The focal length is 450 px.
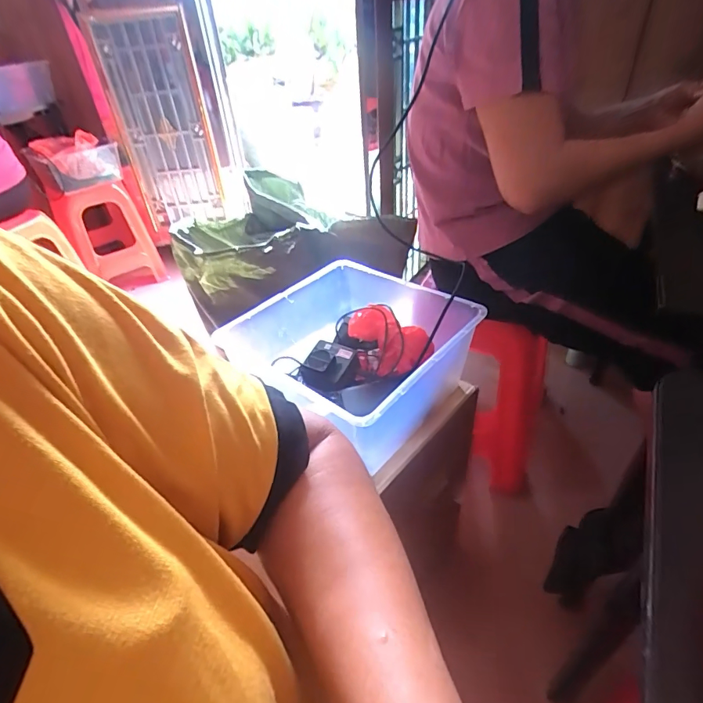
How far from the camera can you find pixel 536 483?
108.9 centimetres

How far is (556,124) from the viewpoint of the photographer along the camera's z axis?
0.690 metres

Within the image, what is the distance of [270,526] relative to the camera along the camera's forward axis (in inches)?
10.87

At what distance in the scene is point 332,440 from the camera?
30.6 cm

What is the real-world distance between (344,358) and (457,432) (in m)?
0.233

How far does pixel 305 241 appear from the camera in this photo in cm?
119.1

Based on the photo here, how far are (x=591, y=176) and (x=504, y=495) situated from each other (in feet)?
2.492

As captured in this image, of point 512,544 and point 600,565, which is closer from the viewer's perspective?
point 600,565

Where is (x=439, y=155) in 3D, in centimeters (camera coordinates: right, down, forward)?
(15.3, -34.1, 78.6)

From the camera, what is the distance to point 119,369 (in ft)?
0.631

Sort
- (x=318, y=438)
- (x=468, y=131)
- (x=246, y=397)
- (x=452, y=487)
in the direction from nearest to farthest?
(x=246, y=397)
(x=318, y=438)
(x=468, y=131)
(x=452, y=487)

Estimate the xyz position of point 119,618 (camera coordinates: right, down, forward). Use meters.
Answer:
(-0.075, 0.086, 0.145)

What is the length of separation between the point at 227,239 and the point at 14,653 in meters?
1.210

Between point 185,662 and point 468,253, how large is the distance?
78.2 centimetres

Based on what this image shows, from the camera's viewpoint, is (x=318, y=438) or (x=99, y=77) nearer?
(x=318, y=438)

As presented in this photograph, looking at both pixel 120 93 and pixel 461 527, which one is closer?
pixel 461 527

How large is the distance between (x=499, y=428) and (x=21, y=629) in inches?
40.22

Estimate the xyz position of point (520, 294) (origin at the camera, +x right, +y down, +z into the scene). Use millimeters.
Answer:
(308, -104, 825)

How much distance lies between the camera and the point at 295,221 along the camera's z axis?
3.874ft

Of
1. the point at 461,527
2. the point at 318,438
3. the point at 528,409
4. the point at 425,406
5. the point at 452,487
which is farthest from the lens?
the point at 461,527

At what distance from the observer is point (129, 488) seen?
0.173m

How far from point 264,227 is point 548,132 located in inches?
30.61

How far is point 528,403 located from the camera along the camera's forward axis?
1.012 meters
